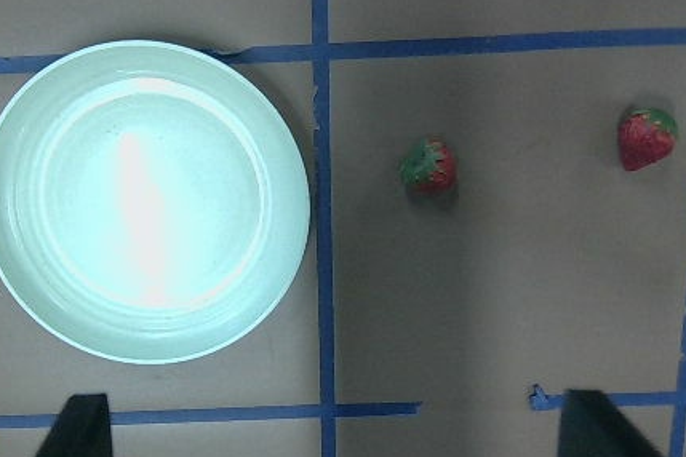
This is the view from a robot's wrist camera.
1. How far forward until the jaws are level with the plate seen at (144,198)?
Roughly 30.7 cm
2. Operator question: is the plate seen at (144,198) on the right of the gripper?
No
